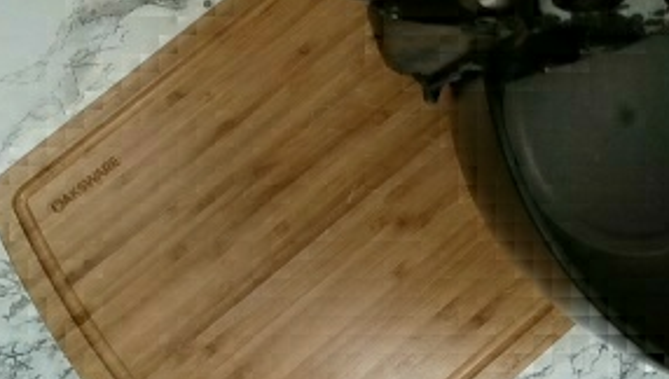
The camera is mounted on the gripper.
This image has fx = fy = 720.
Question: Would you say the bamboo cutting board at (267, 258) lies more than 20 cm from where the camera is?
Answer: yes

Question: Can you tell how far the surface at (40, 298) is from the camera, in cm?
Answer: 44.5 cm

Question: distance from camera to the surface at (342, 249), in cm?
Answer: 43.2 cm

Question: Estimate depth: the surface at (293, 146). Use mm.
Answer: 449 mm

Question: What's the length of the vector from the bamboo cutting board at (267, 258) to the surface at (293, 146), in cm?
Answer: 7.2 cm

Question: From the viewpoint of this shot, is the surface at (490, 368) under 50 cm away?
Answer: yes

